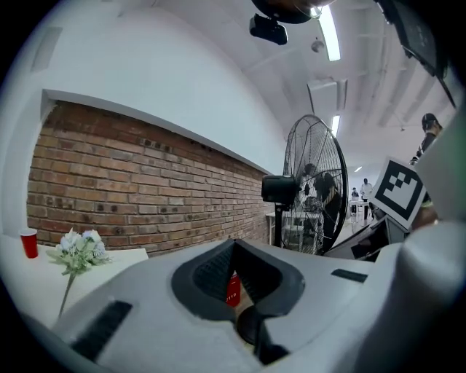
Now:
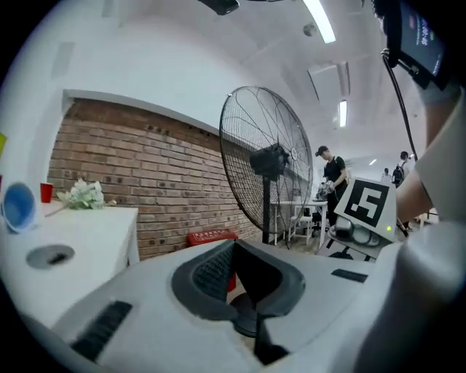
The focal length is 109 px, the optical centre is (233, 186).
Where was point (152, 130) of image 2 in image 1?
[150, 146]
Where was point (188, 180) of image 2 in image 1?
[190, 202]
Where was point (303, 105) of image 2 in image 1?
[297, 117]
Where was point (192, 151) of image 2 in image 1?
[194, 170]
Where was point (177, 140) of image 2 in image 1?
[178, 157]
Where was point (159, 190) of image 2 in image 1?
[161, 216]
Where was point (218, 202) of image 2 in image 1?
[220, 221]
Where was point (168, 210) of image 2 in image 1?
[171, 236]
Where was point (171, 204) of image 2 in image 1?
[174, 230]
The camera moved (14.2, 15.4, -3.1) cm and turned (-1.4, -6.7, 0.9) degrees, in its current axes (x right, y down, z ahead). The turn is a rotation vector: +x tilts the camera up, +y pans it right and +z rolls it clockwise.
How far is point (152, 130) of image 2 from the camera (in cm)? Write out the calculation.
Same point in image 1: (150, 146)
Lens distortion: too large to triangulate
Depth ≈ 66.3 cm
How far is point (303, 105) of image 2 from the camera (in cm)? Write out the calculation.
Same point in image 1: (297, 117)
Lens distortion: too large to triangulate
Depth ≈ 216.3 cm
